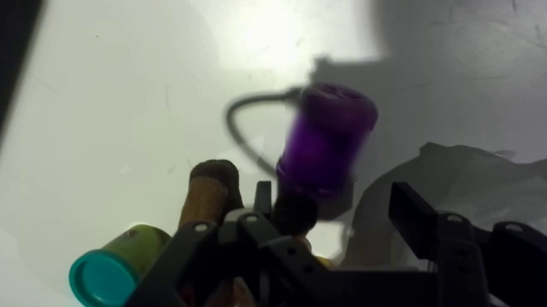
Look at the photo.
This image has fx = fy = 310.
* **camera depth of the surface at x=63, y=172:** 26.5 cm.
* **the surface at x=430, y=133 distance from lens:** 20.8 cm.
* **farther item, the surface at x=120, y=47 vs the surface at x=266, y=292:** The surface at x=120, y=47.
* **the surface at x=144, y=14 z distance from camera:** 21.5 cm.
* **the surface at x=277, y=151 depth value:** 22.8 cm.
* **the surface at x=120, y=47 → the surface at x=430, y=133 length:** 22.3 cm.
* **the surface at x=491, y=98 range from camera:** 19.6 cm.
